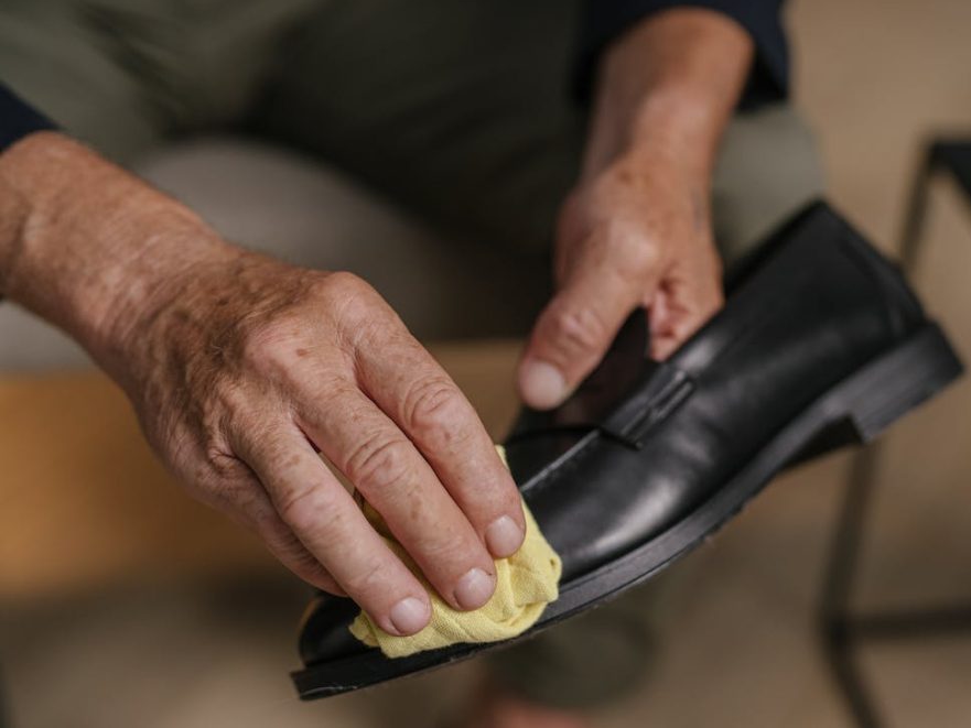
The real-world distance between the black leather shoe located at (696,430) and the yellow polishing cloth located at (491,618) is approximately 13 cm.
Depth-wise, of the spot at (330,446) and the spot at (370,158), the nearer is the spot at (330,446).
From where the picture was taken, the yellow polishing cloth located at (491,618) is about 63 cm away.
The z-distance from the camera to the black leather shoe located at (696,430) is 72 cm.
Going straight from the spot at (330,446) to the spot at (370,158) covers 35 cm.
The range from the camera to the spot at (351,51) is 93 cm.
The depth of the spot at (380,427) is 61 cm.
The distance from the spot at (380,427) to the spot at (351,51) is 36 cm.
